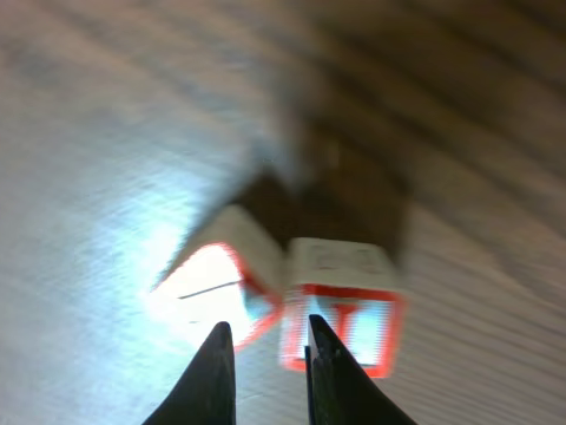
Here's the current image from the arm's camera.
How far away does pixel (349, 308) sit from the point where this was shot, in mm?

~101 millimeters.

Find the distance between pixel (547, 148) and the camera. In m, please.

~0.119 meters.

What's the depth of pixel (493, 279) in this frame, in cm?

~13.4 centimeters.

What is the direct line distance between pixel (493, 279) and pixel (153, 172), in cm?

~11.9 centimeters.

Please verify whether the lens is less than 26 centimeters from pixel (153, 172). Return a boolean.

True

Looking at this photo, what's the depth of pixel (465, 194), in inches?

~4.9 inches.

